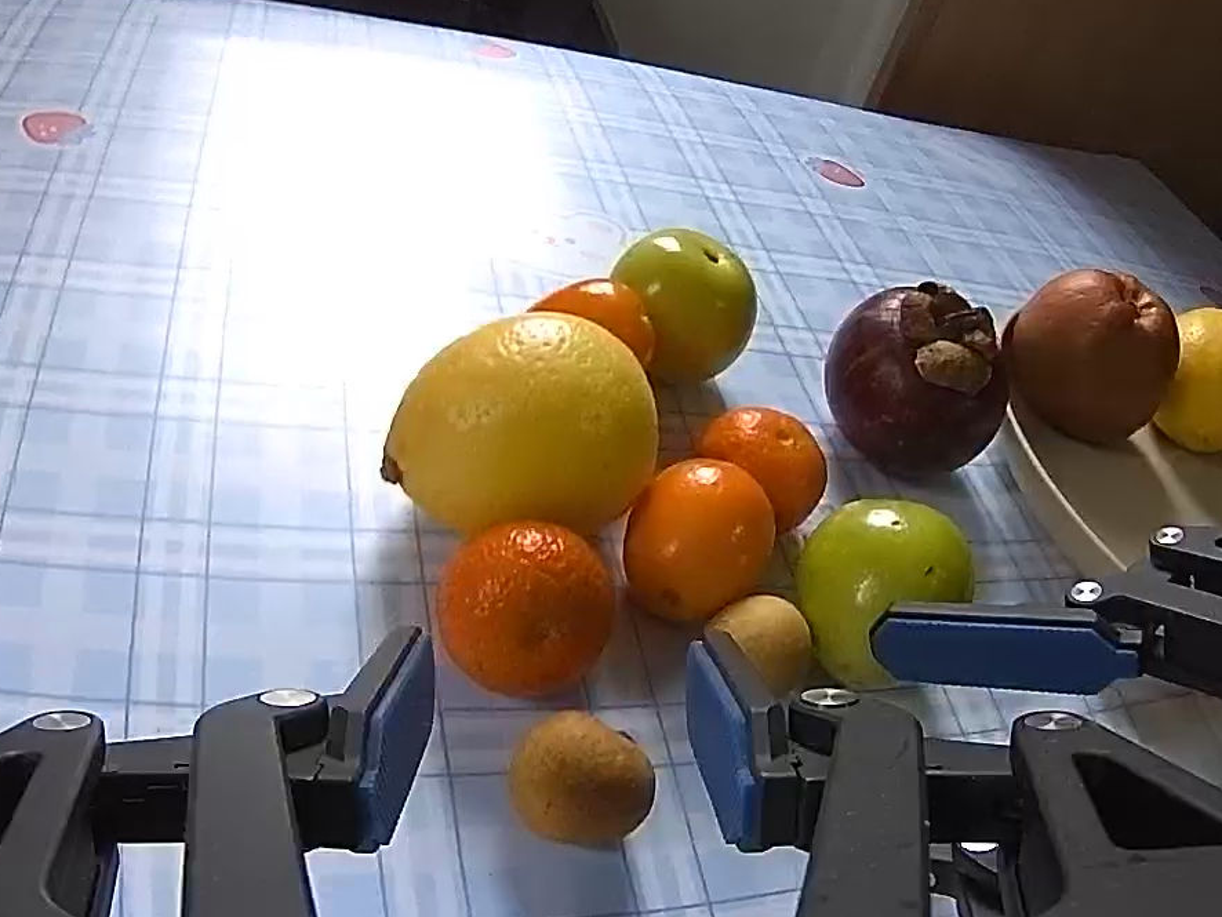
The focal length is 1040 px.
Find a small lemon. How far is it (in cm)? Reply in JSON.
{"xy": [1214, 379], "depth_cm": 34.4}
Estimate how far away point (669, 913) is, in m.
0.191
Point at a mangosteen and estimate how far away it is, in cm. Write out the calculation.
Pixel: (917, 379)
Opposite edges: (894, 287), (938, 475)
Size in the image = sqrt((938 - 894)^2 + (475 - 287)^2) = 193 px
Physical size ≈ 5.8 cm
Distance = focal length * physical size / size in the image = 1040 * 5.8 / 193 = 31.3 cm
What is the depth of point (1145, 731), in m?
0.259
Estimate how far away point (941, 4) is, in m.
0.661
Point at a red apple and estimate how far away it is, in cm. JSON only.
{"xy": [1097, 355], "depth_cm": 32.5}
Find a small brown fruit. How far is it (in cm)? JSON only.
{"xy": [584, 775], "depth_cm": 18.6}
